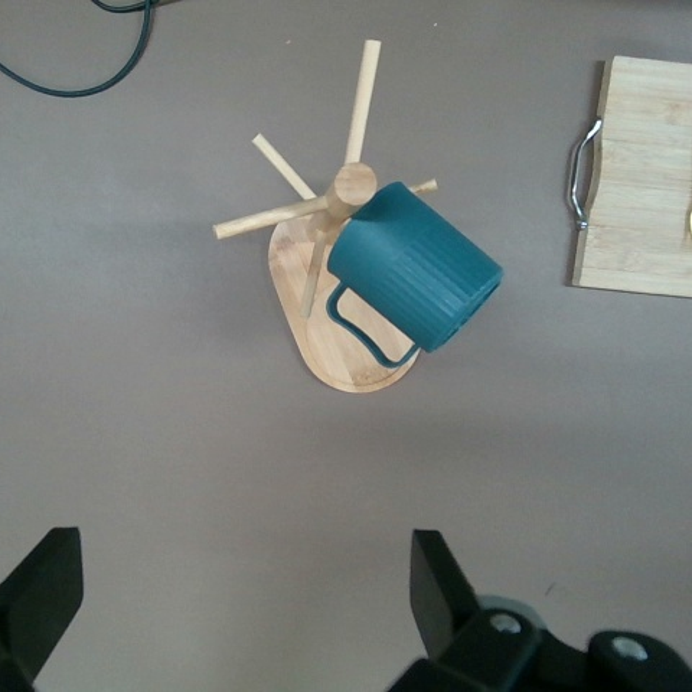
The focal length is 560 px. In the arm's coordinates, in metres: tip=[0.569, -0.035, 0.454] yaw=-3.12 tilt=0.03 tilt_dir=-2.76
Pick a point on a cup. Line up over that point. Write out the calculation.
Cup: pixel (400, 255)
Spot straight below the gripper: (263, 375)
Offset right in the picture ≈ 0.090 m
Offset up in the picture ≈ 0.106 m
Picture right, in the arm's axes = (cos(yaw), sin(yaw)) = (cos(-3.12), sin(-3.12)) = (-1.000, -0.022)
Picture up, in the arm's axes = (-sin(yaw), cos(yaw)) = (0.022, -1.000)
Move = offset right × picture right + offset up × picture up = 0.090 × (-1.000, -0.022) + 0.106 × (0.022, -1.000) = (-0.088, -0.108) m
Goal = tip + move = (0.569, -0.035) + (-0.088, -0.108) = (0.481, -0.143) m
Distance to move = √((-0.088)² + (-0.108)²) = 0.139 m
Already lined up (within 0.02 m)? 0.139 ≥ 0.02, so no
